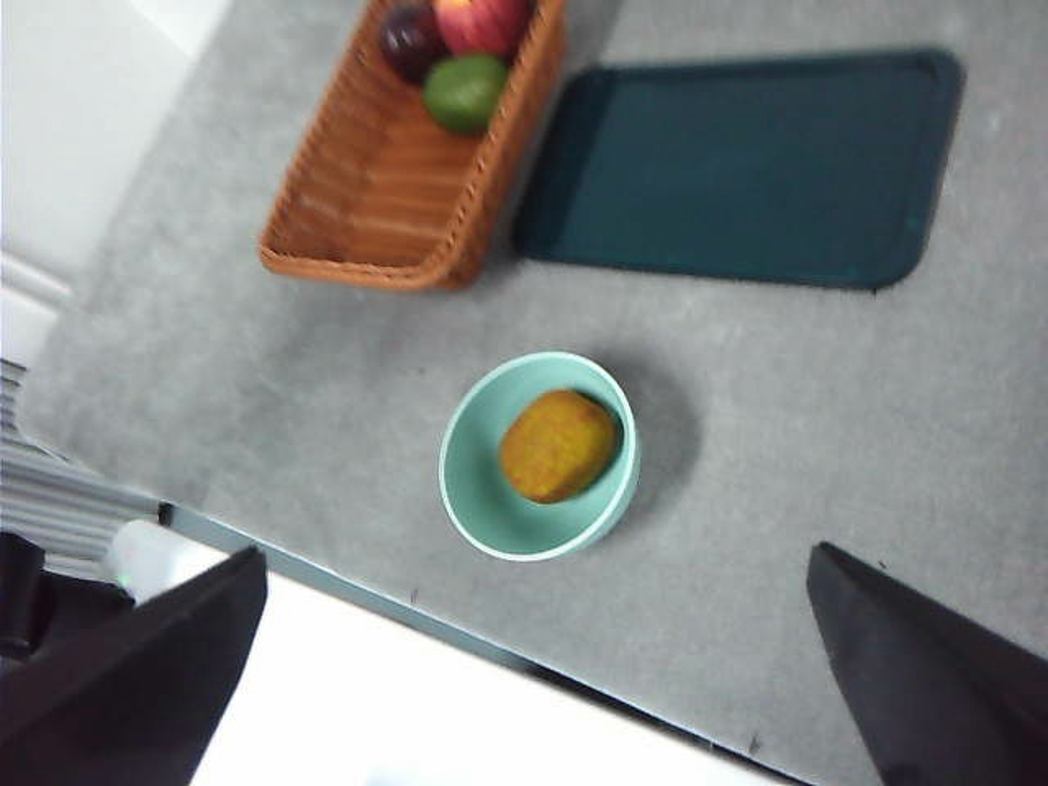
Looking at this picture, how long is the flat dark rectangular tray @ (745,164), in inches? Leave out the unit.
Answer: 10.7
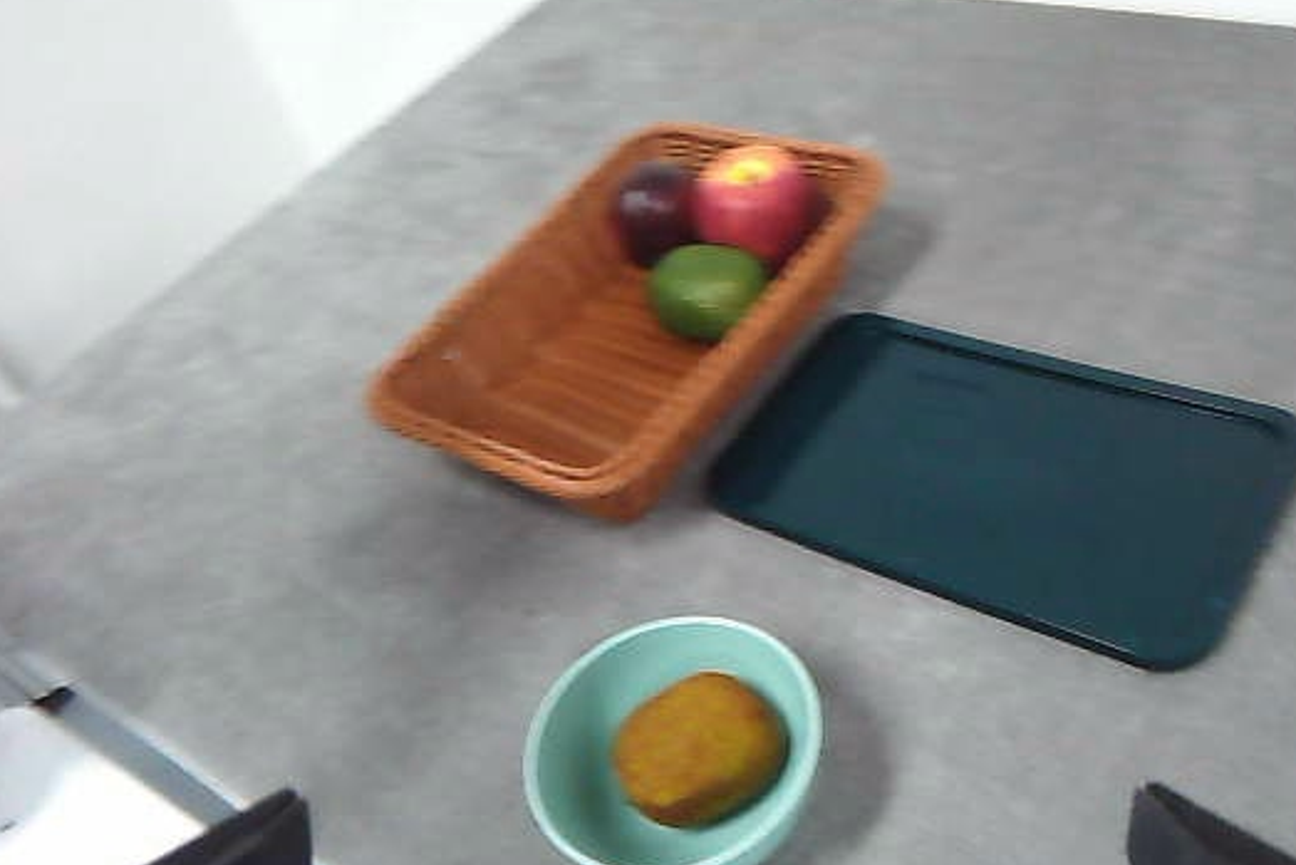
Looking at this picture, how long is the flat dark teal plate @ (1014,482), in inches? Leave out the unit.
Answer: 10.6
